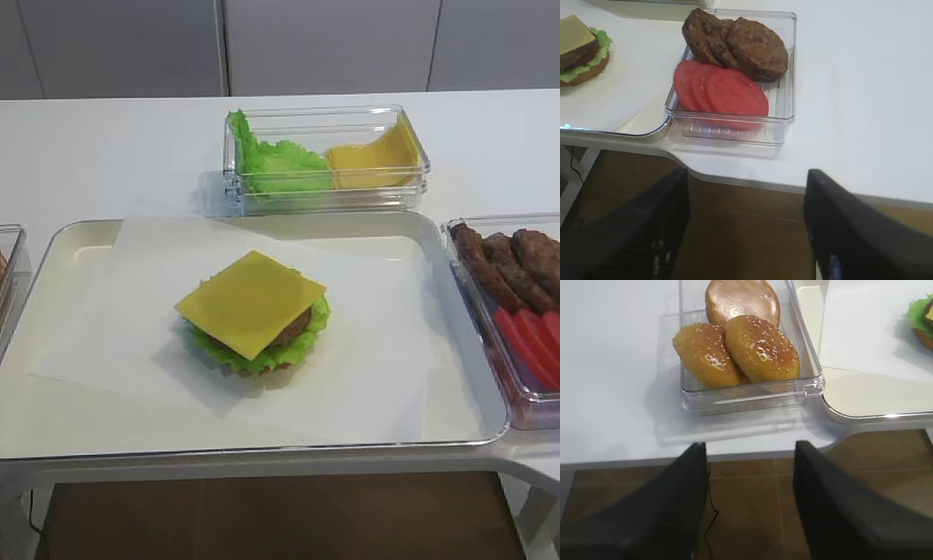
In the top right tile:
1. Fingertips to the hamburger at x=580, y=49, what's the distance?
13.3 inches
